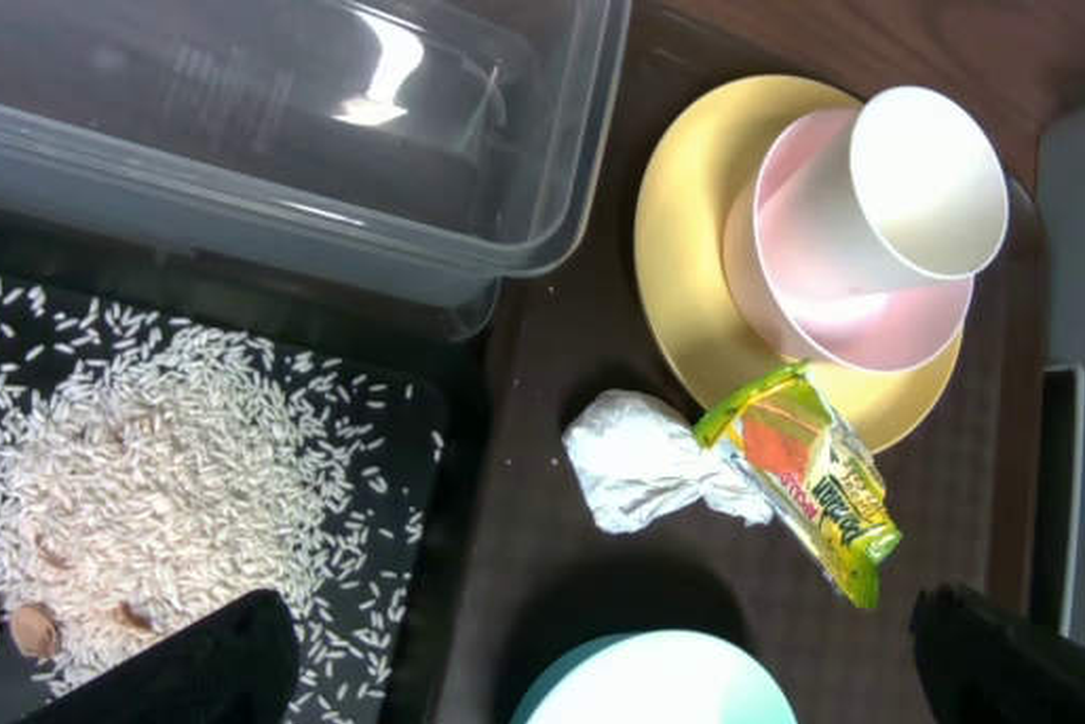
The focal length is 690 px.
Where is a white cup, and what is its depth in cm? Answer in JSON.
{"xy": [883, 222], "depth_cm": 26.2}
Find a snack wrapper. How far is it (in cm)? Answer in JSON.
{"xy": [775, 429], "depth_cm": 27.7}
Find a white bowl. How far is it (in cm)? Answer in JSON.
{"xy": [659, 695], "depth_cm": 27.5}
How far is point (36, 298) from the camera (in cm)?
22.8
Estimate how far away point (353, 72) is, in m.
0.272
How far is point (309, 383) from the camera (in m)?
0.255
